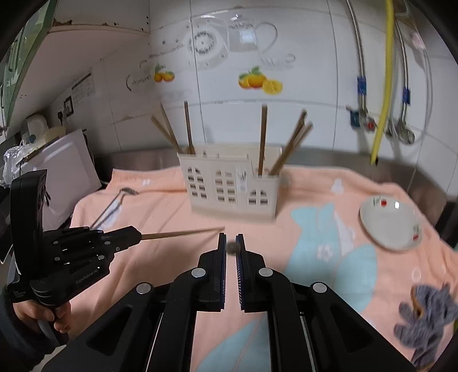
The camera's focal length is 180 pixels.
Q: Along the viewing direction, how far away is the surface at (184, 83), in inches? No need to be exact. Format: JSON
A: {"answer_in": 14}
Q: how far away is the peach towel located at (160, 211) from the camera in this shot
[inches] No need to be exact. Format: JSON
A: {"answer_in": 16}
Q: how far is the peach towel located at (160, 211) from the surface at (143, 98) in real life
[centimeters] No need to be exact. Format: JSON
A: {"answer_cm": 32}
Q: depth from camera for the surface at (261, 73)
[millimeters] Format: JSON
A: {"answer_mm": 318}
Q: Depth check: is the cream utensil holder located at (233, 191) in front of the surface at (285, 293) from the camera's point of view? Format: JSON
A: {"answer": false}
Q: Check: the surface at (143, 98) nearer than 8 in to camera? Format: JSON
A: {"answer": false}
